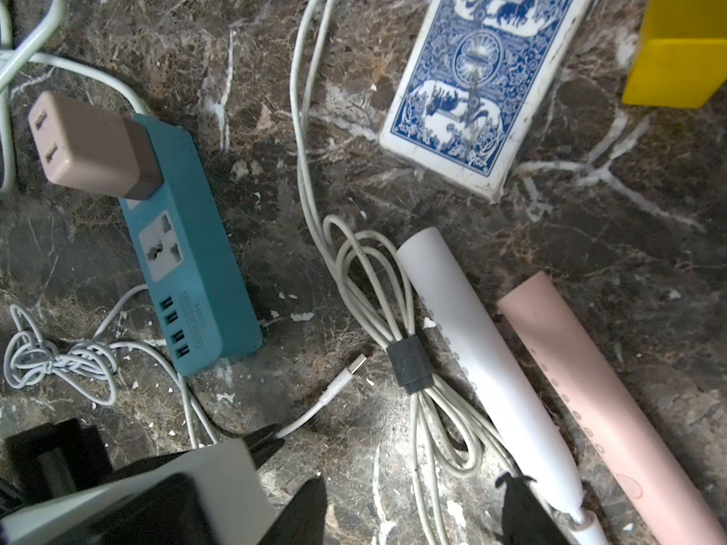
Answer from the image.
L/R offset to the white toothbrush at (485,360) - Right 3 cm
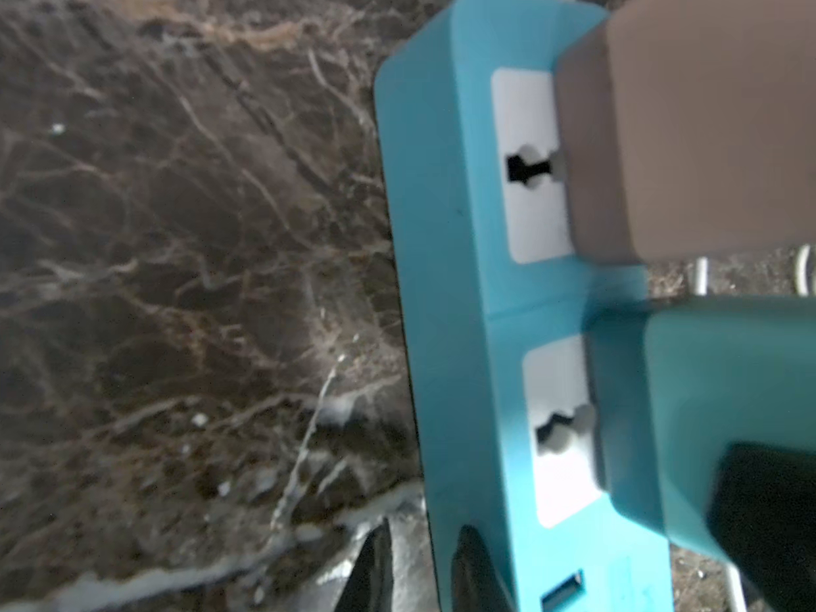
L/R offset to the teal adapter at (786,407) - Right 5 cm
